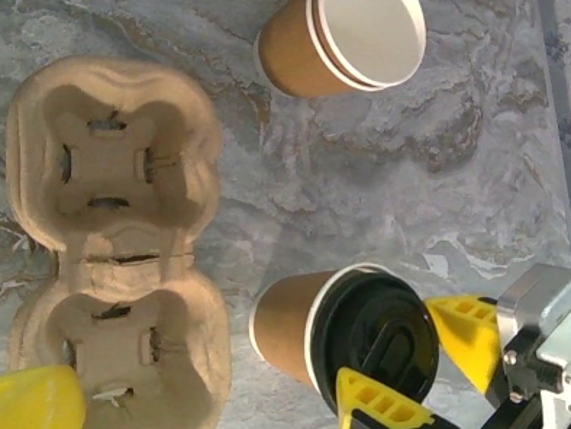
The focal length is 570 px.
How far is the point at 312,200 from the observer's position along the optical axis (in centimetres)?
44.4

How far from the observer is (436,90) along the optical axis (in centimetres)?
52.7

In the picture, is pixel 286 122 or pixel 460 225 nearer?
pixel 286 122

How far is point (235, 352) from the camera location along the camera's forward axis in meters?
0.402

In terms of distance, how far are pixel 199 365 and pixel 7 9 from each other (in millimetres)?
230

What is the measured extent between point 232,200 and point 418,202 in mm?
184

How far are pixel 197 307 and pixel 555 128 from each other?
49.8cm

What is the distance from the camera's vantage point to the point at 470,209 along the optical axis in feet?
1.779

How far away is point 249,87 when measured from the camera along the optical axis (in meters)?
0.418

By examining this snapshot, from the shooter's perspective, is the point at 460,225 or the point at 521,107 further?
the point at 521,107

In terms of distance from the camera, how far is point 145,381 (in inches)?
13.83

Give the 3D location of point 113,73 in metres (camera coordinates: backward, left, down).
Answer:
(-0.309, 0.090, -0.075)

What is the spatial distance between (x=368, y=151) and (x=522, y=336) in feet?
0.900

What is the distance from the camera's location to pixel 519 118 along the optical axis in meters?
0.597

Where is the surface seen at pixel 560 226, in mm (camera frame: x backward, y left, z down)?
(-627, -317, 15)

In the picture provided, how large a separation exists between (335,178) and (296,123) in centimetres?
5.5

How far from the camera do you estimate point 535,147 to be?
1.998ft

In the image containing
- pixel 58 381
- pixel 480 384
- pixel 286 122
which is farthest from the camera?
pixel 286 122

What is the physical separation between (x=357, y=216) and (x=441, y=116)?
0.472 ft

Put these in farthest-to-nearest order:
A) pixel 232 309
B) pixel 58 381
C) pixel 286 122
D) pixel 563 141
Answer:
pixel 563 141 > pixel 286 122 > pixel 232 309 > pixel 58 381

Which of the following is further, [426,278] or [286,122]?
[426,278]

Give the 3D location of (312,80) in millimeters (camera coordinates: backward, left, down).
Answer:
(-374, -18, -89)

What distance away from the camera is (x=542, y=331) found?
21.7 cm
